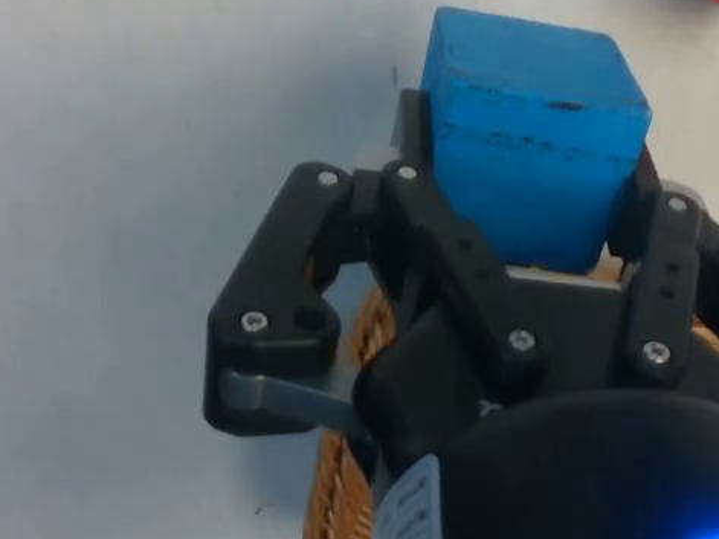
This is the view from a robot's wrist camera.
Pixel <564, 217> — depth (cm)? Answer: About 20.6 centimetres.
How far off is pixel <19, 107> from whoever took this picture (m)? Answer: About 0.355 metres.
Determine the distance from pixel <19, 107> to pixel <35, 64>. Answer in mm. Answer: About 19 millimetres.
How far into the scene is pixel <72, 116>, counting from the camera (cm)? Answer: About 35.7 centimetres.
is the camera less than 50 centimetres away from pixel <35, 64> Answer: Yes.
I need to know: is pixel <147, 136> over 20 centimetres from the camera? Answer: Yes.
